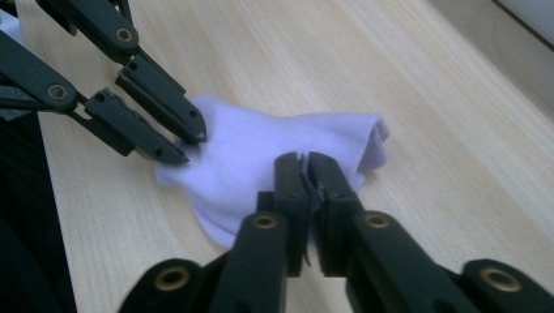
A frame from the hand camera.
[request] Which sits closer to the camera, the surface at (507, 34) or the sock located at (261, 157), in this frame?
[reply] the sock located at (261, 157)
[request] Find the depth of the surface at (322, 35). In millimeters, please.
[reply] around 168 mm
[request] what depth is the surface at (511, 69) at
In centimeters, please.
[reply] around 14.9 cm
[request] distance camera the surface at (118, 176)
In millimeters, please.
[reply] around 146 mm
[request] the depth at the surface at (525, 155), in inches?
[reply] around 5.2 in
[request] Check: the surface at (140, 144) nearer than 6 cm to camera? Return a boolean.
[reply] false
